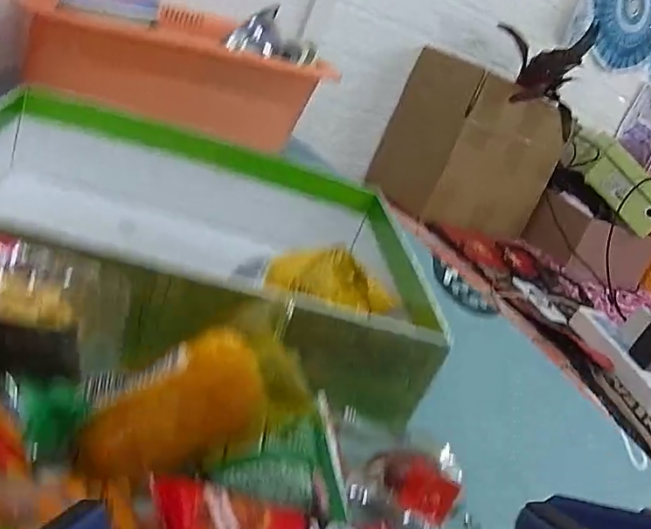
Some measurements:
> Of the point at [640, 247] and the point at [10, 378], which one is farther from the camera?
The point at [640, 247]
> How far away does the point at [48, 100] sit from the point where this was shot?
Approximately 16.7 in
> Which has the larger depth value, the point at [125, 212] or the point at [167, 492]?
The point at [125, 212]
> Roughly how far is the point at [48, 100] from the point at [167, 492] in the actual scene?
Approximately 12.8 in
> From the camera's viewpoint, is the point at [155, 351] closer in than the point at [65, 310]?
No
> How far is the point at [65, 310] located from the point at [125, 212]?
Approximately 9.7 in
